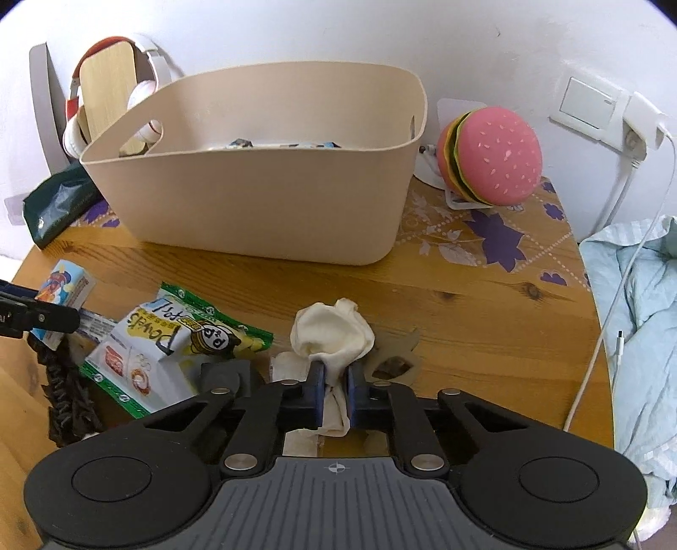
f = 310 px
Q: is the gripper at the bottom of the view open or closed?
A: slightly open, around a whitish cloth
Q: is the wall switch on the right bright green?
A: no, it's white
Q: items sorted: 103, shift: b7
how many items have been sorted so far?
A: 103 items
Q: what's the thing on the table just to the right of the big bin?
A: it's a toy burger with a pink bun.
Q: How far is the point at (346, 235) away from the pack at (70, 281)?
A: 218 mm.
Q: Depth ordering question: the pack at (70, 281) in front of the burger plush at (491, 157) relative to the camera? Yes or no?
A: Yes.
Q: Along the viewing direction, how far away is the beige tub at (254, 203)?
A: 210 mm.
